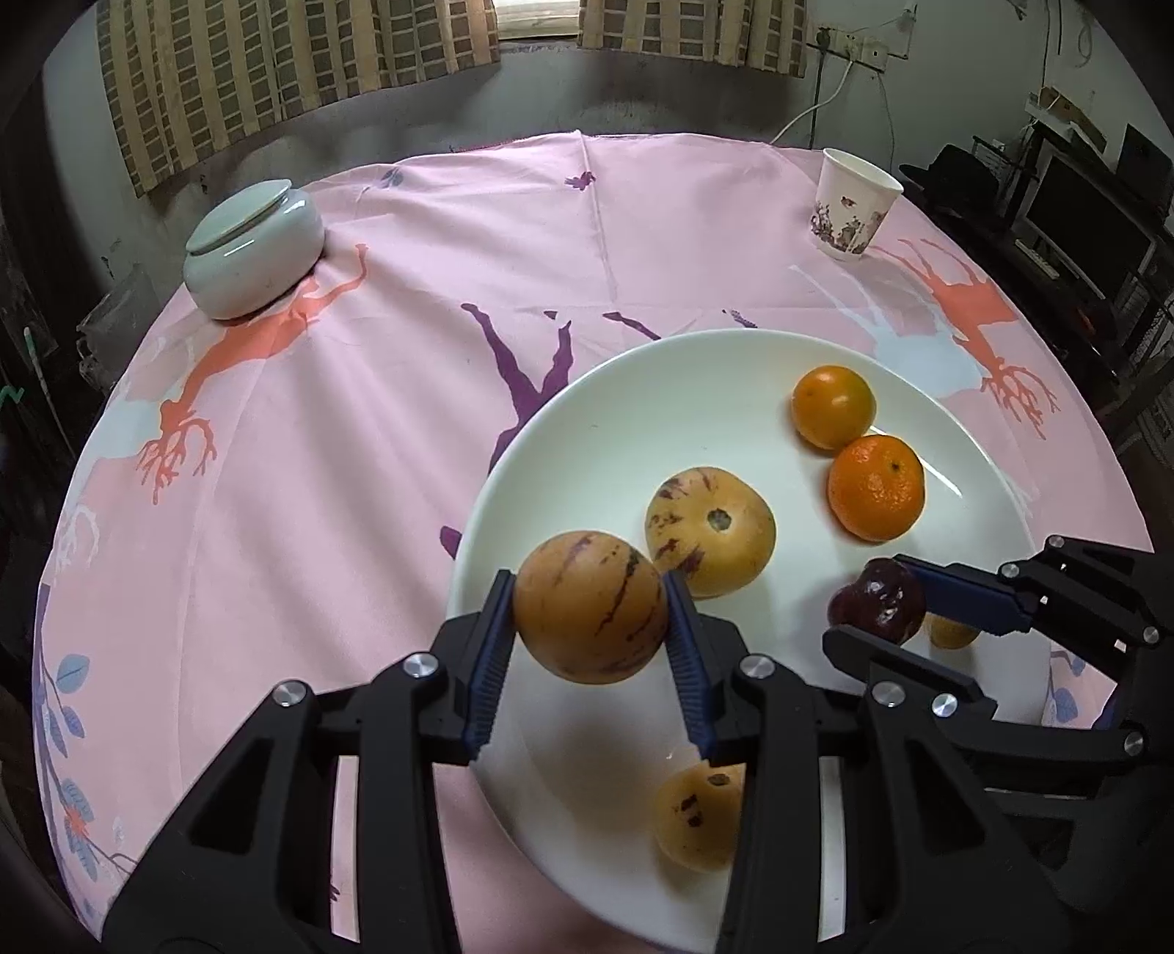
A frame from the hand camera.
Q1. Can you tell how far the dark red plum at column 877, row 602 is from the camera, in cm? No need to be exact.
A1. The depth is 11 cm.

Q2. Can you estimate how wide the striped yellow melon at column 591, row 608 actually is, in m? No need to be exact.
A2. Maybe 0.04 m.

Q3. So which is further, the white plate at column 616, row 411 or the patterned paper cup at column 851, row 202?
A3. I think the patterned paper cup.

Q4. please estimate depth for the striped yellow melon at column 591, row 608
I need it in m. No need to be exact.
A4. 0.10 m or so.

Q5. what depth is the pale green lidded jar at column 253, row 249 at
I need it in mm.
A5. That's 246 mm.

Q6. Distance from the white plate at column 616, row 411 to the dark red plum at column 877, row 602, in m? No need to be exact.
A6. About 0.12 m apart.

